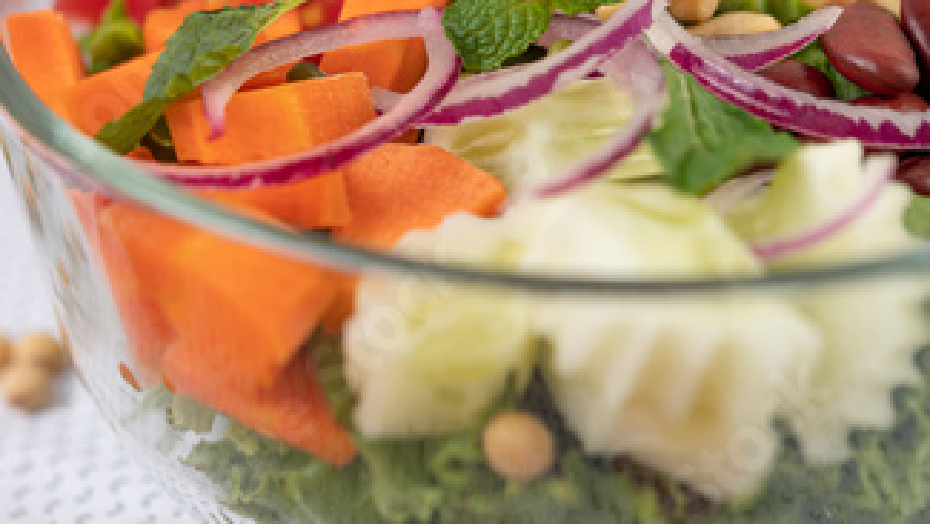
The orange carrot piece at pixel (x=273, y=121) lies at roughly 30.8 cm from the camera.
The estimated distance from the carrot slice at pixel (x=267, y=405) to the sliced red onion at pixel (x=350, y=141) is 3.5 cm.
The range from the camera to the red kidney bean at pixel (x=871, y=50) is 31.6 cm.
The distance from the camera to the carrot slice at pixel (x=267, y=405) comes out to 28.9 cm.
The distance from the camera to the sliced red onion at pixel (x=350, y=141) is 29.7 cm.
